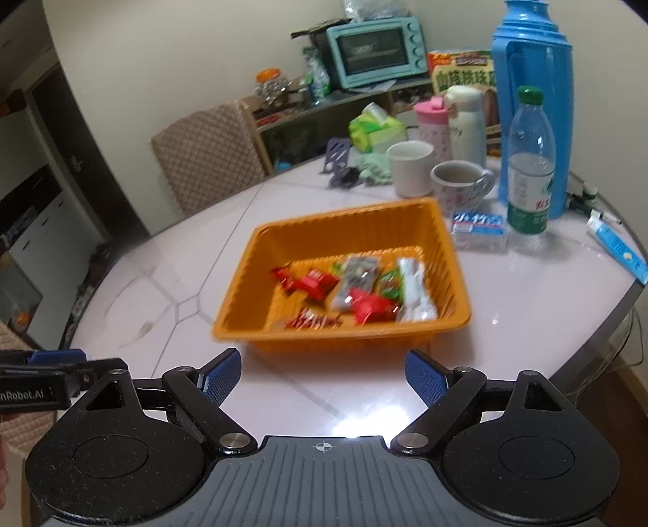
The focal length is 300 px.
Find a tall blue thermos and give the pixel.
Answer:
[563,88]

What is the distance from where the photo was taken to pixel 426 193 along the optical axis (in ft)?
1.669

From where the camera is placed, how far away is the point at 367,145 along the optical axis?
652 mm

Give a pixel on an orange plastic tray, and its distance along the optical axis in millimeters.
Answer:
(251, 279), 402 millimeters

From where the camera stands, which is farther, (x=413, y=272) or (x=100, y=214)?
(x=100, y=214)

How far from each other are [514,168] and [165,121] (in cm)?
148.3

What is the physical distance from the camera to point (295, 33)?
956 mm

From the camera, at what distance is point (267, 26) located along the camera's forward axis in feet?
3.426

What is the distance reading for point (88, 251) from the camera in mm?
2428

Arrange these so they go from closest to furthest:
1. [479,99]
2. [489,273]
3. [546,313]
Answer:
[546,313] → [489,273] → [479,99]

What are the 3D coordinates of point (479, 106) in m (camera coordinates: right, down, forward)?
(0.261, -0.292, 0.400)

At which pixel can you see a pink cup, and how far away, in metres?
(433, 125), 0.493 metres

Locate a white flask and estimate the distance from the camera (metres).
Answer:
(465, 121), 0.419 metres

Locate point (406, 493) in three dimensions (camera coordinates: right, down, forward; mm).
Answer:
(14, 37, 42)

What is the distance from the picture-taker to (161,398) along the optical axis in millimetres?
81

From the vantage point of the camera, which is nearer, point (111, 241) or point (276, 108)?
point (276, 108)

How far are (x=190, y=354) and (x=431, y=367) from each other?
384 millimetres

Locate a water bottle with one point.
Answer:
(531, 161)

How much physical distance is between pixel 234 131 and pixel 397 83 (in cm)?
75.3

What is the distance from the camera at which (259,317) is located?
393mm

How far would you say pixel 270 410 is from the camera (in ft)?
1.028

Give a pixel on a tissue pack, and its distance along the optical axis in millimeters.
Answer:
[478, 225], 385 millimeters

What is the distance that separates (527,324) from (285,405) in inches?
11.63
